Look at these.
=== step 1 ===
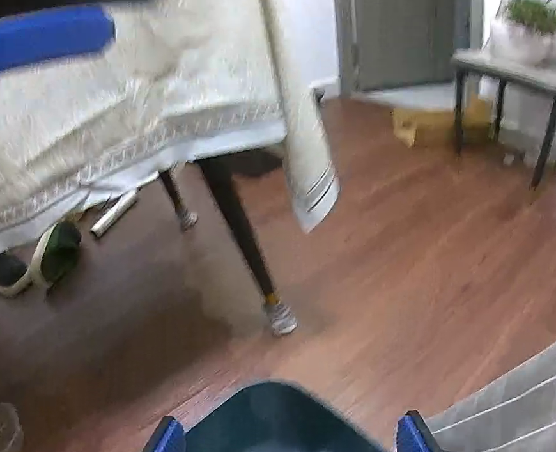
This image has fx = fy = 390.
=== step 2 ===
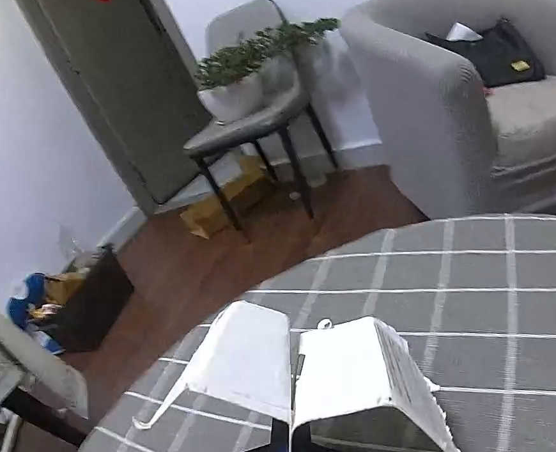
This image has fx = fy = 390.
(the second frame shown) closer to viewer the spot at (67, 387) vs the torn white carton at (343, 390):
the torn white carton at (343, 390)
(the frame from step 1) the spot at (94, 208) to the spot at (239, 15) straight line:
1214 mm
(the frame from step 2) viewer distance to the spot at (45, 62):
1851 mm
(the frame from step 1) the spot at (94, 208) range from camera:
1416 mm
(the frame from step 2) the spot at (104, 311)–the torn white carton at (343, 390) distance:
1547 mm
